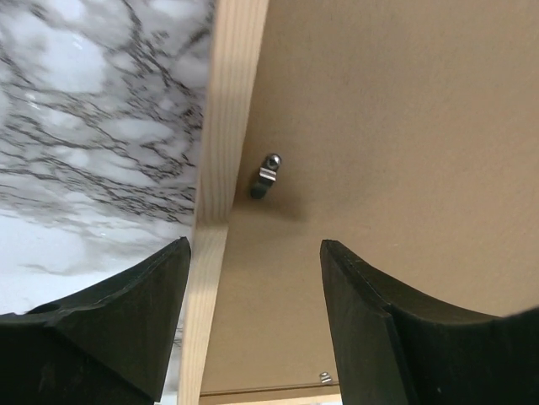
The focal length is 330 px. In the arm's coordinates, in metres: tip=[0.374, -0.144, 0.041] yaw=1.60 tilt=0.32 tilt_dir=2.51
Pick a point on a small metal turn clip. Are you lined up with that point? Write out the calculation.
Small metal turn clip: at (266, 176)
Going straight down, the gripper lands at: (251, 224)
Gap right in the picture ~ 0.007 m
Gap up in the picture ~ 0.029 m
Picture right, in the arm's axes = (cos(yaw), sin(yaw)) = (cos(1.60), sin(1.60)) = (-0.029, 1.000)
Picture up, in the arm's axes = (-sin(yaw), cos(yaw)) = (-1.000, -0.029)
Move = gap right * picture right + gap up * picture up = 0.007 * (-0.029, 1.000) + 0.029 * (-1.000, -0.029) = (-0.029, 0.006) m
Goal = tip + move = (0.374, -0.144) + (-0.029, 0.006) = (0.345, -0.138) m
Length of the move = sqrt((-0.029)**2 + 0.006**2) = 0.030 m
Lined up (within 0.02 m)? 0.030 >= 0.02, so no
